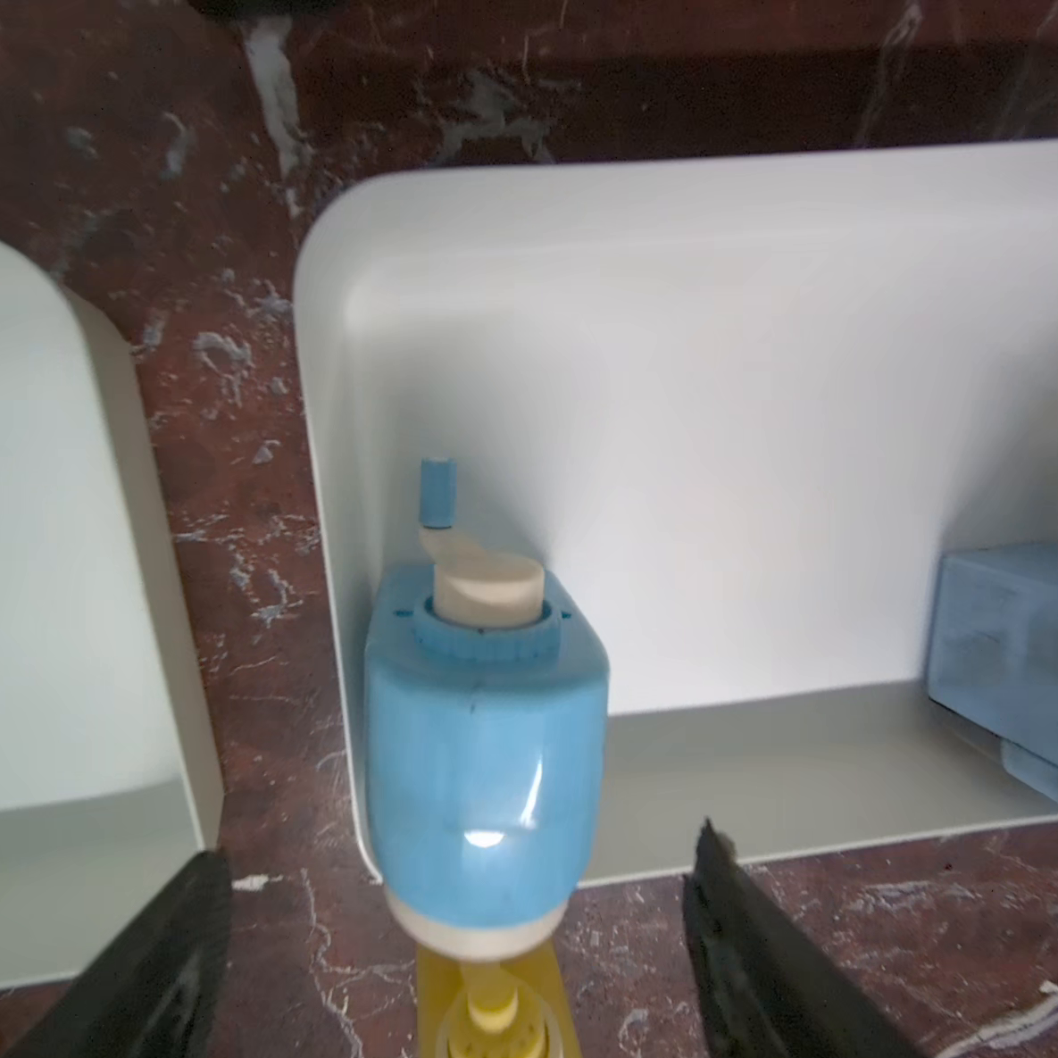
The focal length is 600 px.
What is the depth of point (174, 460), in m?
0.185
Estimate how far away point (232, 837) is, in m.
0.214
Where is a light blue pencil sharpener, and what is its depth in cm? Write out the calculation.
Position in the image: (484, 689)
Edge pixels: (367, 711), (605, 711)
Size in the image = 605 - 367 = 238 px
Actual size ~ 5.1 cm
Distance from the camera = focal length * actual size / size in the image = 600 * 5.1 / 238 = 12.9 cm
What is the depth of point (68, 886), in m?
0.193
